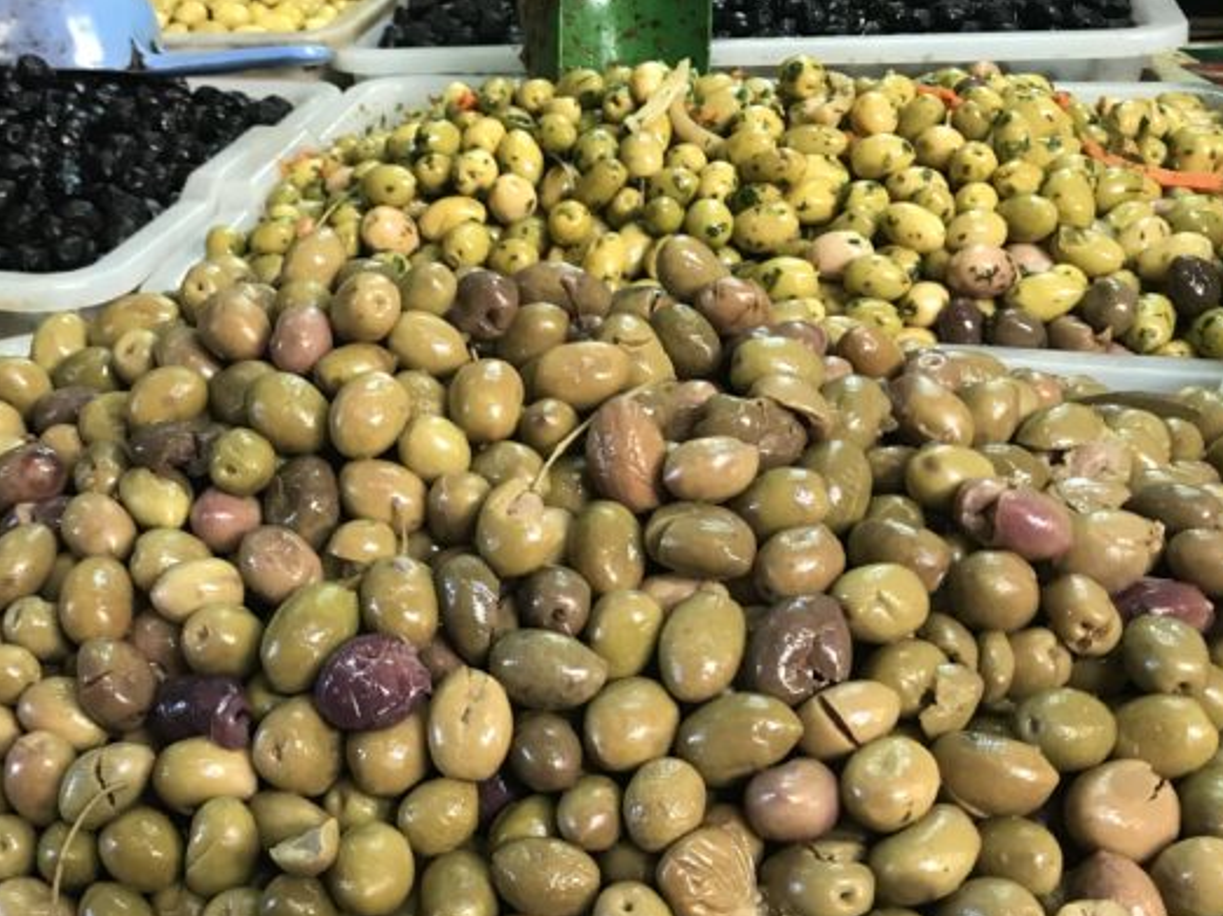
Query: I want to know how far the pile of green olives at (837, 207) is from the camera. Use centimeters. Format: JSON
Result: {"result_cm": 71.8}
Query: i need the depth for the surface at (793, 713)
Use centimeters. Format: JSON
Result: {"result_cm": 45.4}
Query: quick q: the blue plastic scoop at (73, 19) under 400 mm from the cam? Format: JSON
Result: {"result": false}
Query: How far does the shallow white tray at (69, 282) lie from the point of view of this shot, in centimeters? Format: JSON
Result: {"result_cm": 70.1}
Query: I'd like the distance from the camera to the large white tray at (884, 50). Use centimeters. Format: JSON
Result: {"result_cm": 86.1}
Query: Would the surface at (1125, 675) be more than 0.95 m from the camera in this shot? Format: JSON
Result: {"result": false}
